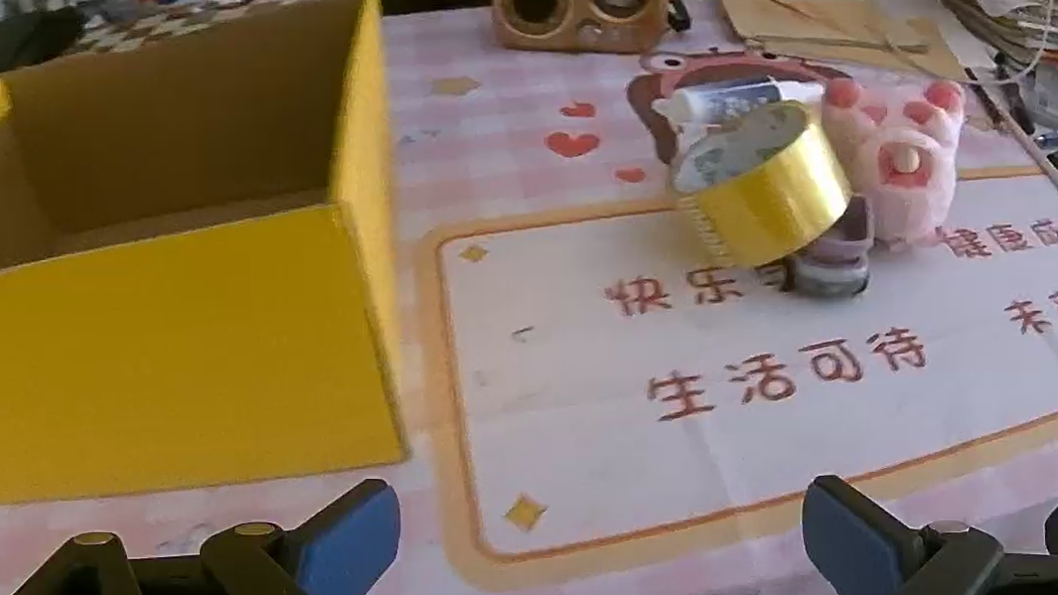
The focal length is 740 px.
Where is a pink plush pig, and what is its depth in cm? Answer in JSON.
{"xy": [896, 141], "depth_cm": 35.0}
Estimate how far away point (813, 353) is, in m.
0.321
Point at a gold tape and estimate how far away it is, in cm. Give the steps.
Location: (763, 186)
Opposite edges: (695, 224), (831, 150)
Size in pixels = √((831 − 695)² + (224 − 150)²) = 155 px
Real size ≈ 7.0 cm
Depth = focal length × real size ÷ size in pixels = 740 × 7.0 ÷ 155 = 33.4 cm
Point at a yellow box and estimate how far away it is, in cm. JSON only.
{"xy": [129, 280], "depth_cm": 18.7}
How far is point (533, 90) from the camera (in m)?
0.510
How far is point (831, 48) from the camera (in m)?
0.587
